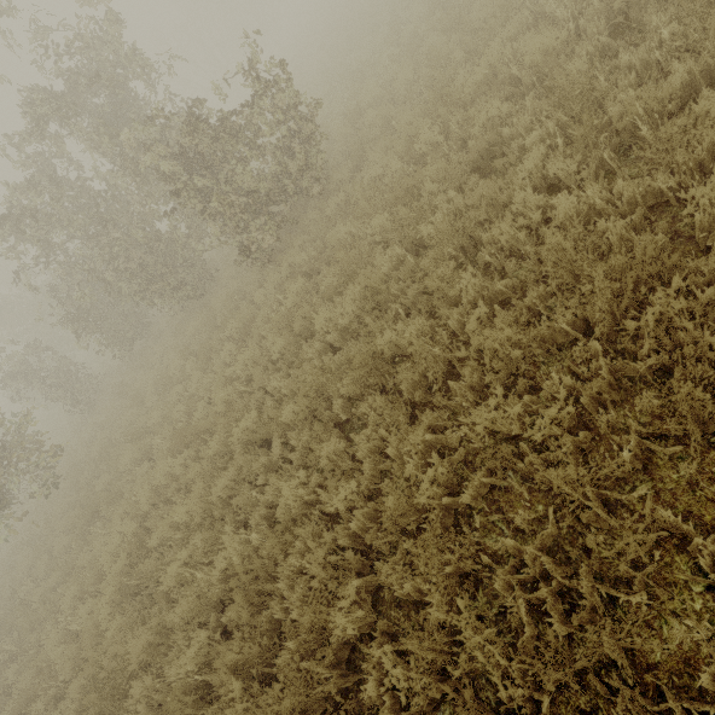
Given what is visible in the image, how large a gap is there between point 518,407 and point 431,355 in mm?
1402

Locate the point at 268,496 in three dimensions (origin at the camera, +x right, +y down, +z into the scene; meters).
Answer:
(-1.24, 1.94, 5.35)

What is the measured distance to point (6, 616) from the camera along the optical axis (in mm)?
11138

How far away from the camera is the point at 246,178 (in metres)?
8.83

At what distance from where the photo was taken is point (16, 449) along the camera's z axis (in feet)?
38.9

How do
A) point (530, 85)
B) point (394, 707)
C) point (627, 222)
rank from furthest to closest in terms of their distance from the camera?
1. point (530, 85)
2. point (627, 222)
3. point (394, 707)

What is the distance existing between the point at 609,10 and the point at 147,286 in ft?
39.9

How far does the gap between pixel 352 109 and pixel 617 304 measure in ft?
33.5

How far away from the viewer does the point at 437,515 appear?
361cm

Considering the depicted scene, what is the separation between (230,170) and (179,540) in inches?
298

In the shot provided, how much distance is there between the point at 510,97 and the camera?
639cm

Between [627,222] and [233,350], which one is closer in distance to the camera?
[627,222]

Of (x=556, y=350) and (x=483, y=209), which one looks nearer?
(x=556, y=350)

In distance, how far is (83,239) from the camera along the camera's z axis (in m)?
11.5

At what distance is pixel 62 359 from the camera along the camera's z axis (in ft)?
55.8

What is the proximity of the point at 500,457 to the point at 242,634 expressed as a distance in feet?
11.5

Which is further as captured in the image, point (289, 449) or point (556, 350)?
point (289, 449)

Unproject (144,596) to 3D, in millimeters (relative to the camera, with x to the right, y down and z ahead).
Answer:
(-3629, 4061, 6526)

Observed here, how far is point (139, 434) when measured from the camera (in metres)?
10.9

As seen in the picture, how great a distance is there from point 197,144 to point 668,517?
9.45 meters

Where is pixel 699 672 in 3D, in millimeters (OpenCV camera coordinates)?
(1996, 1836, 2279)

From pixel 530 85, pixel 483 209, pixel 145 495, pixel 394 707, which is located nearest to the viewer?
pixel 394 707

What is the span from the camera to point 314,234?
8.99 m
